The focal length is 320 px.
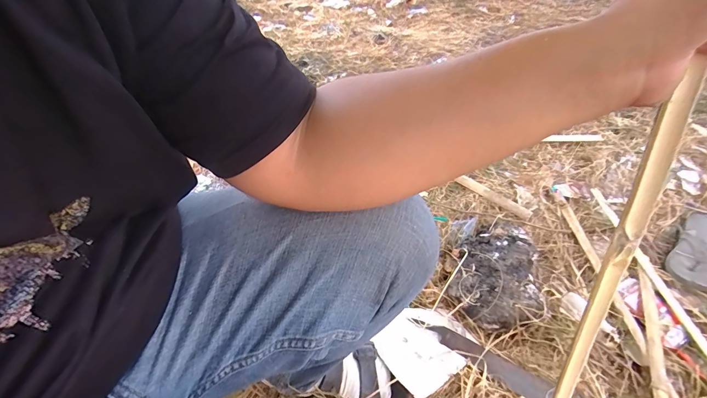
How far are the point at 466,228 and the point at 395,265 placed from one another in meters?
0.547

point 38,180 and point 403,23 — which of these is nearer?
point 38,180

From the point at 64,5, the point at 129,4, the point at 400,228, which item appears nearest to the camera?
the point at 64,5

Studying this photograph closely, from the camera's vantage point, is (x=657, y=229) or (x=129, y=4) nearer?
(x=129, y=4)

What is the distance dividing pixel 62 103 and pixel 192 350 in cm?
21.2

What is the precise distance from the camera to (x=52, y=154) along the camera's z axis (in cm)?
17.4

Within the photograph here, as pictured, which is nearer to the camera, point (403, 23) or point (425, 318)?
point (425, 318)

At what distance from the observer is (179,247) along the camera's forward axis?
314 millimetres

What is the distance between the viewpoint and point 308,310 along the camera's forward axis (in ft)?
0.906

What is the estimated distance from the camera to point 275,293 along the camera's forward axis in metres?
0.279

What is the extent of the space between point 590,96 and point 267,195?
0.780 ft

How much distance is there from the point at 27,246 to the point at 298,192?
6.52 inches

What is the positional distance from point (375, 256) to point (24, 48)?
0.242 metres

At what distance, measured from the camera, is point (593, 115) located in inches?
8.51

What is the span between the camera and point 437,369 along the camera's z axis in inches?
22.68

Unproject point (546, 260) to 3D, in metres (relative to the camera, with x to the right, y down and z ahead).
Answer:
(0.442, 0.140, 0.741)

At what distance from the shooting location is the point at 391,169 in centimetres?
23.8

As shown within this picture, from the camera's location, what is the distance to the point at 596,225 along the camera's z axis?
32.30 inches

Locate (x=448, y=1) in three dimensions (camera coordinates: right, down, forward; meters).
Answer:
(0.589, -1.232, 2.013)

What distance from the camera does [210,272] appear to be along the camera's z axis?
295 mm

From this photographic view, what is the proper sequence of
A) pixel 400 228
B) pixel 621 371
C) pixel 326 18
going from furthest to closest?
pixel 326 18, pixel 621 371, pixel 400 228

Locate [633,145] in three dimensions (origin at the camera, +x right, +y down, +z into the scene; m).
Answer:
(0.837, -0.159, 0.964)

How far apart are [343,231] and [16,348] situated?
0.706ft
